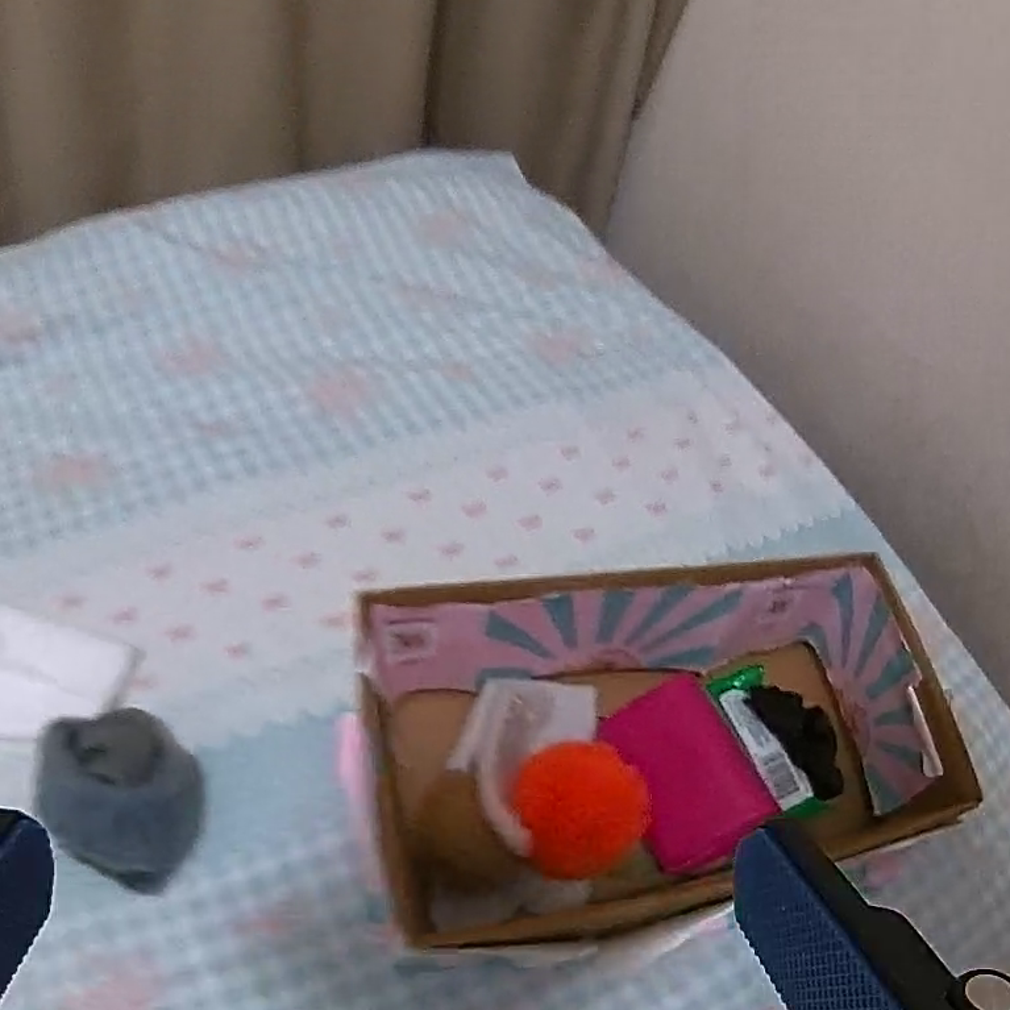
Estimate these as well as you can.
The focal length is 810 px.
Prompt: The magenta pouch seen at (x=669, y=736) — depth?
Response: Estimated at 40.9 centimetres.

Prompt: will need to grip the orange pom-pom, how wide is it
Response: 6.5 centimetres wide.

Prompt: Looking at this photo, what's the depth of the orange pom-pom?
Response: Maybe 39.4 centimetres.

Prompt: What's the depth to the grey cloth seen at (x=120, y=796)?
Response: The grey cloth seen at (x=120, y=796) sits about 38.9 centimetres away.

